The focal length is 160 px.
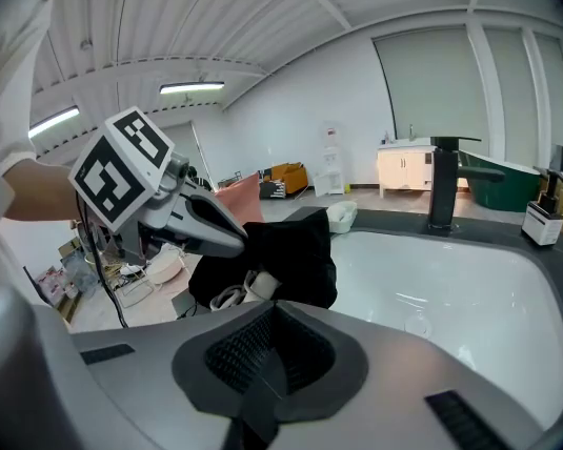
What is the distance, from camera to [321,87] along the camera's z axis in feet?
7.51

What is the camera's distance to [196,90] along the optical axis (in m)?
2.63

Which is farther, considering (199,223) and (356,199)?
(356,199)

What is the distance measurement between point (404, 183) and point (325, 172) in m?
1.32

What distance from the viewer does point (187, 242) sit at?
153mm

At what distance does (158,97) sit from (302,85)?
2.88m

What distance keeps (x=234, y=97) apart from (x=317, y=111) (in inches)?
94.26

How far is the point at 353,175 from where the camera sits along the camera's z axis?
276.8 cm

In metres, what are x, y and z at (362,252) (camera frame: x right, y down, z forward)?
(0.166, 0.057, 0.307)

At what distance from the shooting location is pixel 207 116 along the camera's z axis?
3706mm

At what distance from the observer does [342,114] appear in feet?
7.68

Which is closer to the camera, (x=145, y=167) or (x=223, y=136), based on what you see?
(x=145, y=167)

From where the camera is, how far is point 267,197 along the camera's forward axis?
3.60 metres

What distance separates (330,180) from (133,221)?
9.886ft

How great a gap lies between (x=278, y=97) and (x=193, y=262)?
3530 mm

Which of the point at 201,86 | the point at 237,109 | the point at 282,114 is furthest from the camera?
the point at 237,109

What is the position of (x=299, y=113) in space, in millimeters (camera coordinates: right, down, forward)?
(370, -2219, 2783)

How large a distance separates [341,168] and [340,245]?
265.0cm

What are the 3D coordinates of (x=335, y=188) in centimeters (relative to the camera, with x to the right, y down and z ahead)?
(99.3, -66.9, 284.7)

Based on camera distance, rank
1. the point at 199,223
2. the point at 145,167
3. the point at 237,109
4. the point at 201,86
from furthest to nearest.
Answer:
the point at 237,109 > the point at 201,86 > the point at 199,223 > the point at 145,167

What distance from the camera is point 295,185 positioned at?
3.24 m

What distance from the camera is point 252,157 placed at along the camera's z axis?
4.16 meters

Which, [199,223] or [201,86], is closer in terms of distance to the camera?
[199,223]
